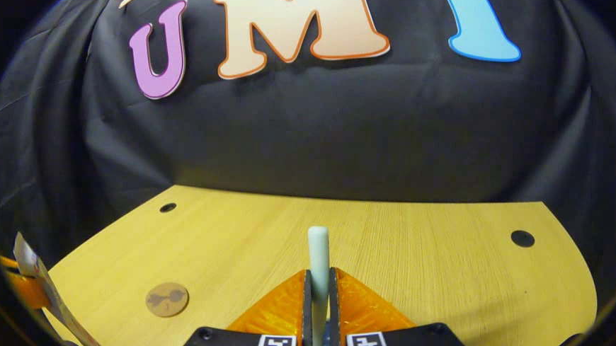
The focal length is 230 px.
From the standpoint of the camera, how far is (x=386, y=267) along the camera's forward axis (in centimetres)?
29.9

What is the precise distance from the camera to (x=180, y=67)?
1.494 ft

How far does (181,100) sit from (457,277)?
2.345ft

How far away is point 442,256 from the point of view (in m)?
0.291

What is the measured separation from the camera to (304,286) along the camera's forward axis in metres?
0.119

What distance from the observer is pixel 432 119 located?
375 millimetres

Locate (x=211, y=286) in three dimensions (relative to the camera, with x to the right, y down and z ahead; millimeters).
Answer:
(-151, 194, 285)

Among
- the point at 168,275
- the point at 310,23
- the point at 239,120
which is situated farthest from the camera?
the point at 239,120

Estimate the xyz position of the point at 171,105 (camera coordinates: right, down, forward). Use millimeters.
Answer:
(-368, -204, 507)

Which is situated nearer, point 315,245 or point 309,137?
point 315,245

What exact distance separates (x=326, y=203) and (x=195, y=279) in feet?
1.070

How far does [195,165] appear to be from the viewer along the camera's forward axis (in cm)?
58.9

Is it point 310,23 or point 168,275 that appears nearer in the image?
point 168,275

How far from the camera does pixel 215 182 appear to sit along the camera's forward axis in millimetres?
601

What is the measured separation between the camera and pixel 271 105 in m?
0.465

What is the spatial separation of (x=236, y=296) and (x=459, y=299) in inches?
12.06

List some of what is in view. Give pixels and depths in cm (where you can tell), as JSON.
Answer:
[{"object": "coaster", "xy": [167, 298], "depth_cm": 25.0}, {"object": "toothpaste tube", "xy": [35, 266]}, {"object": "toothbrush", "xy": [318, 254], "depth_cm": 13.4}]

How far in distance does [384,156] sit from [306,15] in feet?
1.220
